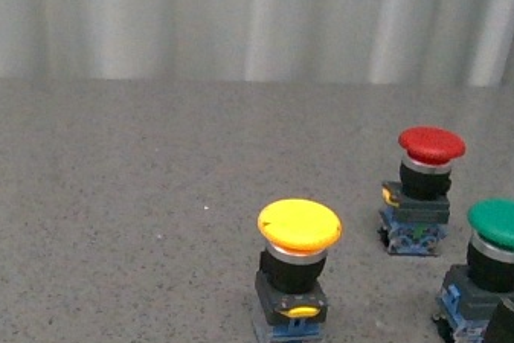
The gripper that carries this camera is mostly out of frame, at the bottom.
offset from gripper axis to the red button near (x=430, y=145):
Right by 14.7 cm, down by 8.1 cm.
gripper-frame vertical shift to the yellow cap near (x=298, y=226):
Down by 8.1 cm.
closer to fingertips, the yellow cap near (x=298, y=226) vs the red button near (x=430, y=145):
The yellow cap.
